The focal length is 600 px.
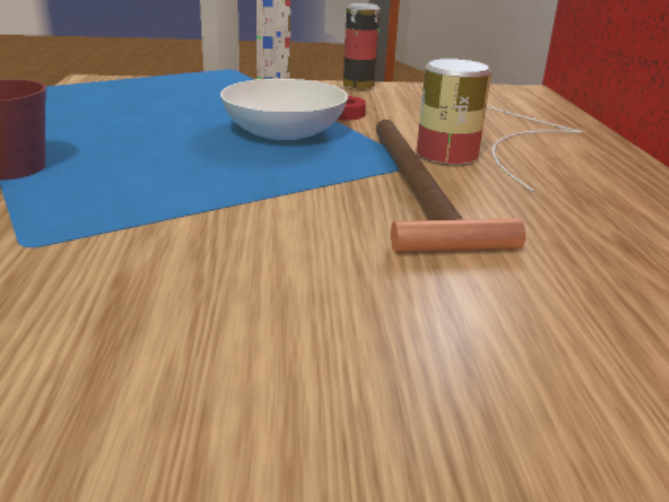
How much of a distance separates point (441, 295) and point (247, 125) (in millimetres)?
363

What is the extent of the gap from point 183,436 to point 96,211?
297 mm

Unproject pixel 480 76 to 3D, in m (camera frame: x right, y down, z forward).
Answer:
(0.160, -0.190, 0.648)

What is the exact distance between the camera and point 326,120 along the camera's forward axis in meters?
0.719

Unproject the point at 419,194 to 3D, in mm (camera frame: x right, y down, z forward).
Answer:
(83, -55, 585)

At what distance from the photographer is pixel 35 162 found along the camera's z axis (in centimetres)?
61.9

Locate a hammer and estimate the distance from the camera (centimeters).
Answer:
[441, 210], 53.8 centimeters

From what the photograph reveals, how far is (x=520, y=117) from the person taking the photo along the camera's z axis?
88.4cm

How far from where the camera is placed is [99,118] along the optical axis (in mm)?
796

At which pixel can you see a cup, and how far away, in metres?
[3, 126], 0.575 metres

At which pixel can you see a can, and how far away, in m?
[452,112], 0.664 m

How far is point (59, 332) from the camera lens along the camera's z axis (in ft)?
1.317

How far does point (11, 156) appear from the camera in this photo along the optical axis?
59.6 centimetres

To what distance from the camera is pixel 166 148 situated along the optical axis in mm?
706

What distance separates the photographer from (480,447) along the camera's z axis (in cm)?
33.5
